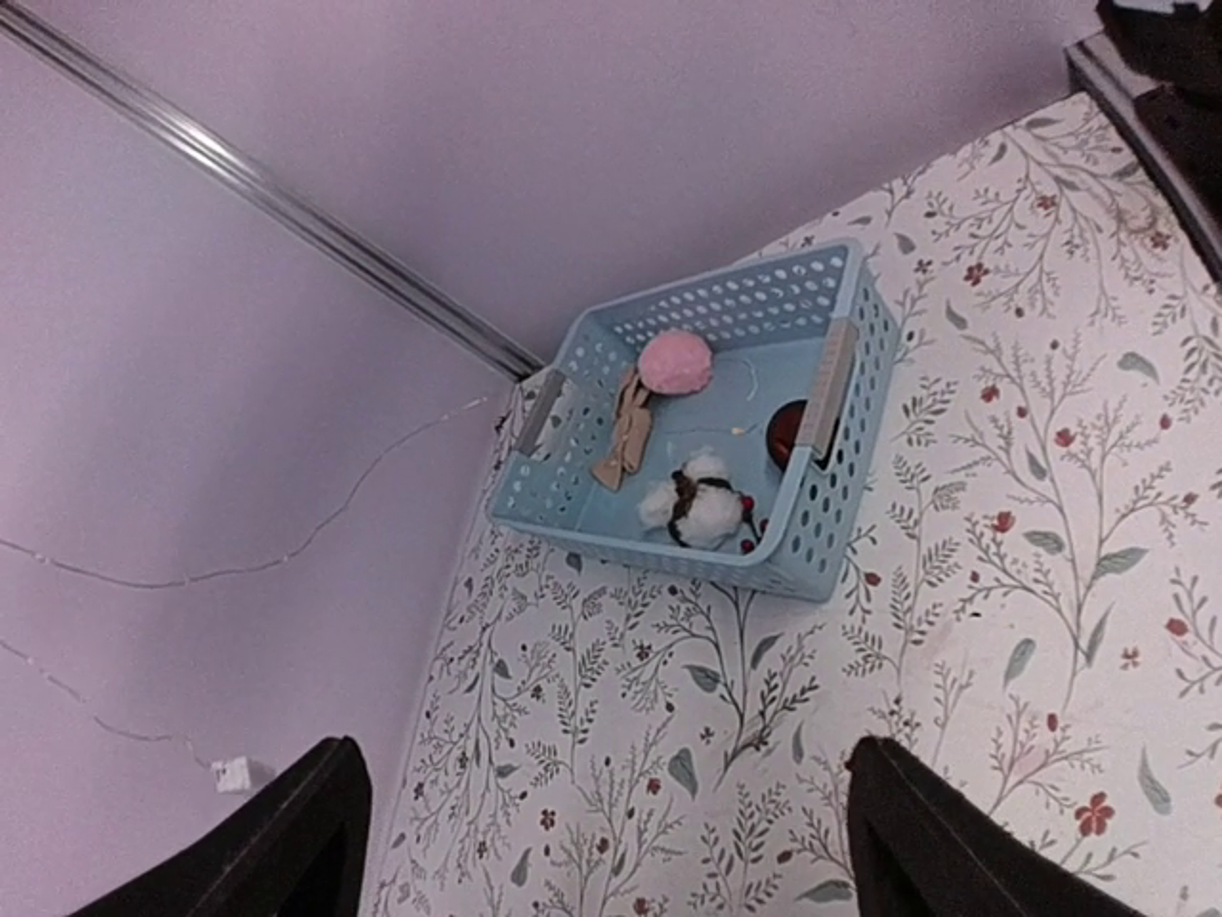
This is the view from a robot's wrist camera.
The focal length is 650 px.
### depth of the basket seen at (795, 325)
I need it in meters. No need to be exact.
0.46

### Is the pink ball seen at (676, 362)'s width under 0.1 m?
yes

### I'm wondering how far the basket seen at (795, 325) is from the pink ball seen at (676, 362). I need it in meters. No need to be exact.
0.10

